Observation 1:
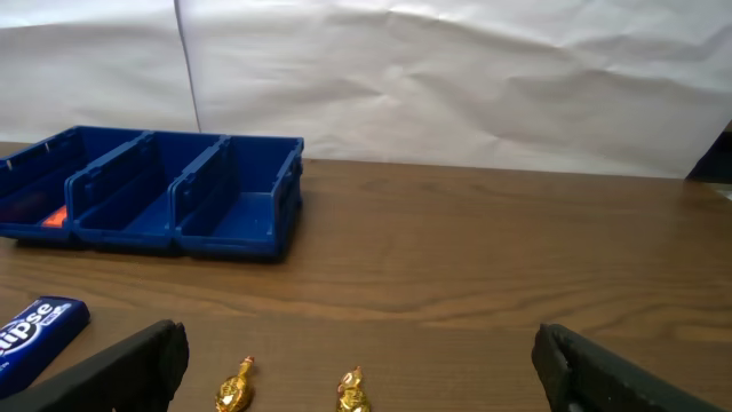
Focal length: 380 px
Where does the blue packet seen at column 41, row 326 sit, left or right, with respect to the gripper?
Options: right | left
left
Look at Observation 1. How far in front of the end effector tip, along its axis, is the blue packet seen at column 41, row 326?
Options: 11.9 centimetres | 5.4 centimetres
11.9 centimetres
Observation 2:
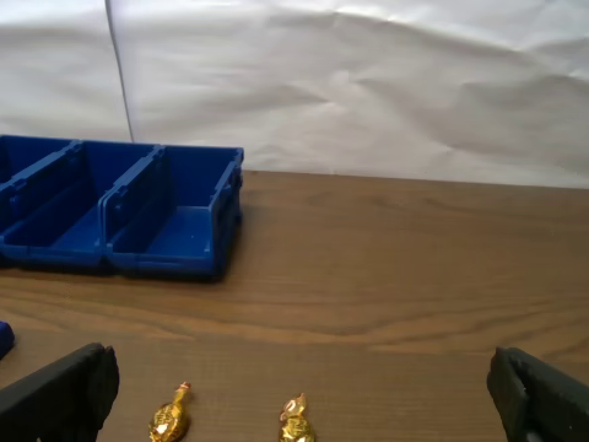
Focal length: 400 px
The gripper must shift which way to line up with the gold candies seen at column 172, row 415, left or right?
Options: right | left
left
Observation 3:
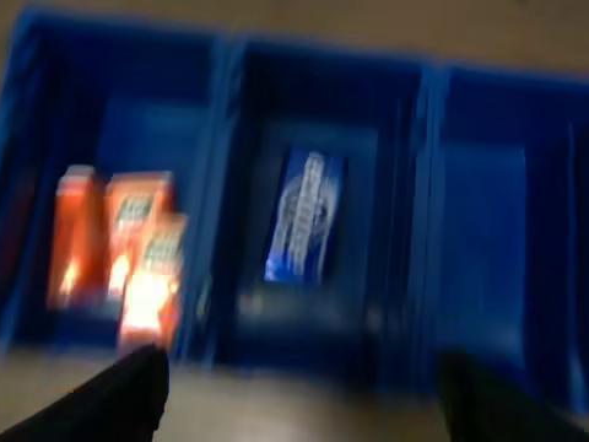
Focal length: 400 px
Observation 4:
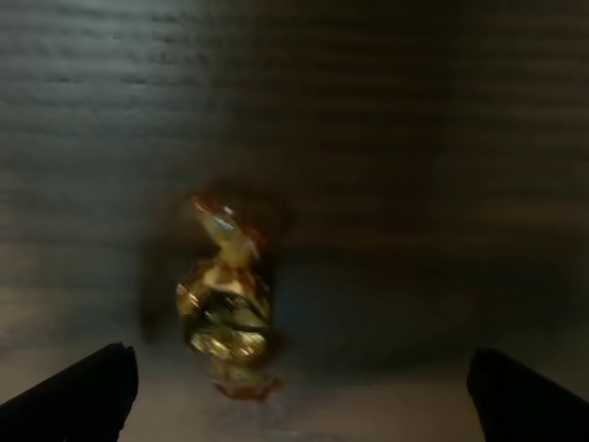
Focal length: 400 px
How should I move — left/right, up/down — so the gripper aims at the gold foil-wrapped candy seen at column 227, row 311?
left: 1.7 centimetres, up: 1.7 centimetres
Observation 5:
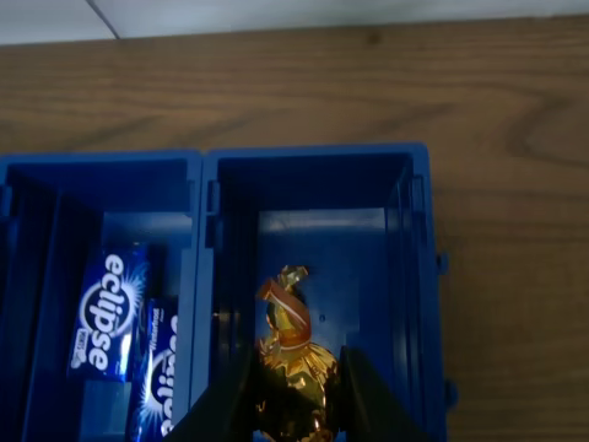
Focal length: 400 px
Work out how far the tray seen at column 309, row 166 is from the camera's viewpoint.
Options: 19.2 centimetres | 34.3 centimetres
19.2 centimetres
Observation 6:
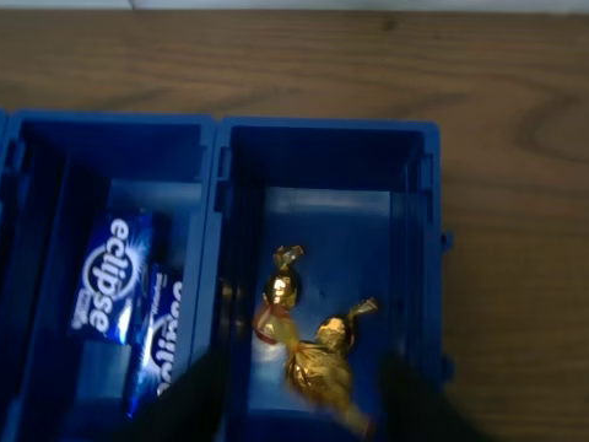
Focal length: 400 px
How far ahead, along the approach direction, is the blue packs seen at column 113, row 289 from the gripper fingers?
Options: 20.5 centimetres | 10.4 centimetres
10.4 centimetres
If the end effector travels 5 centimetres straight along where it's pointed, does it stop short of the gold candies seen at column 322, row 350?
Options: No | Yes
Yes
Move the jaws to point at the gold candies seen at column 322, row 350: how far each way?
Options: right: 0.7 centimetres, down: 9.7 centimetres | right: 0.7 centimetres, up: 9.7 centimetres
right: 0.7 centimetres, down: 9.7 centimetres
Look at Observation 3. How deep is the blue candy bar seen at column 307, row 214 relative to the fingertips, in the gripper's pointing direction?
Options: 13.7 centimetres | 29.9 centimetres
13.7 centimetres
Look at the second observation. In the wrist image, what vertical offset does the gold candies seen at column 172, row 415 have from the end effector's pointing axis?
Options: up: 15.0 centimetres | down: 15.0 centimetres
down: 15.0 centimetres
